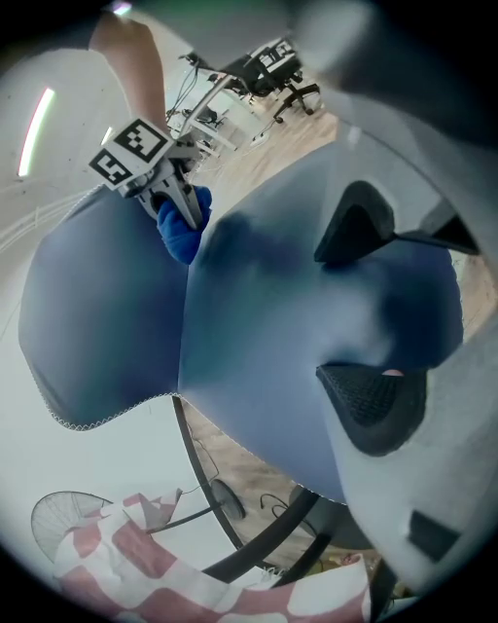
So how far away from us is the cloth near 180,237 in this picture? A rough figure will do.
Estimated at 21 centimetres.
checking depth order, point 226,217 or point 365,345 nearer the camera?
Point 365,345, by the look of it.
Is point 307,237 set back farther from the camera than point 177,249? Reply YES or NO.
NO
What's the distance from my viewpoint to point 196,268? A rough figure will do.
It's about 30 centimetres away.
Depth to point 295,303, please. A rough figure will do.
Close to 12 centimetres.
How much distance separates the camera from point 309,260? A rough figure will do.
About 12 centimetres from the camera.
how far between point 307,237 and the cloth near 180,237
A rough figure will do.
About 19 centimetres, straight-line.
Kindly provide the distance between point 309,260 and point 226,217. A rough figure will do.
It comes to 21 centimetres.
